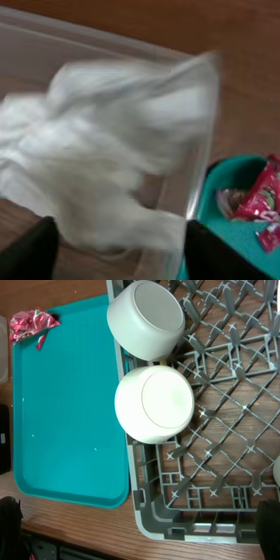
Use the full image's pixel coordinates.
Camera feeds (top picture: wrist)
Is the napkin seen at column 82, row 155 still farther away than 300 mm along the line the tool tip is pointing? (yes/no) No
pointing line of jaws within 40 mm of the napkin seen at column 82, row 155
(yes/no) No
